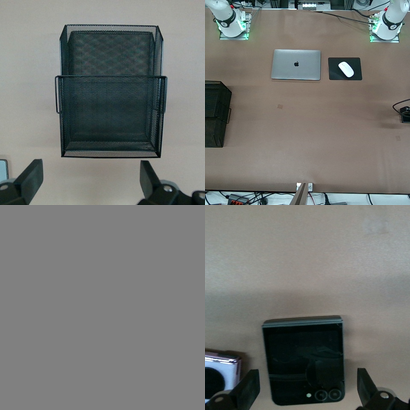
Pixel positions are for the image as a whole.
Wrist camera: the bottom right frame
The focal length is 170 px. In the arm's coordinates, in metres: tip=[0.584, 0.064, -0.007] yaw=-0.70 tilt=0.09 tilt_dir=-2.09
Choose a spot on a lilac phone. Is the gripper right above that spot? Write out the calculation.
Lilac phone: at (207, 380)
Spot straight below the gripper: (309, 371)
Error right in the image ~ -0.092 m
Error up in the image ~ 0.002 m
Image right, in the arm's axes = (cos(yaw), sin(yaw)) = (cos(-0.70), sin(-0.70)) = (0.765, -0.644)
Image up, in the arm's axes = (-sin(yaw), cos(yaw)) = (0.644, 0.765)
Move = error right * image right + error up * image up = -0.092 * (0.765, -0.644) + 0.002 * (0.644, 0.765) = (-0.069, 0.061) m
Target = tip + move = (0.584, 0.064) + (-0.069, 0.061) = (0.515, 0.125) m
Length of the move = sqrt((-0.069)**2 + 0.061**2) = 0.092 m
Lined up (within 0.02 m)? 0.092 >= 0.02, so no
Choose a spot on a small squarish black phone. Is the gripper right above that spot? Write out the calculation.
Small squarish black phone: at (304, 361)
Spot straight below the gripper: (309, 371)
Error right in the image ~ -0.003 m
Error up in the image ~ 0.017 m
Image right, in the arm's axes = (cos(yaw), sin(yaw)) = (cos(-0.70), sin(-0.70)) = (0.765, -0.644)
Image up, in the arm's axes = (-sin(yaw), cos(yaw)) = (0.644, 0.765)
Move = error right * image right + error up * image up = -0.003 * (0.765, -0.644) + 0.017 * (0.644, 0.765) = (0.009, 0.015) m
Target = tip + move = (0.584, 0.064) + (0.009, 0.015) = (0.593, 0.079) m
Length of the move = sqrt(0.009**2 + 0.015**2) = 0.017 m
Lined up (within 0.02 m)? 0.017 < 0.02, so yes
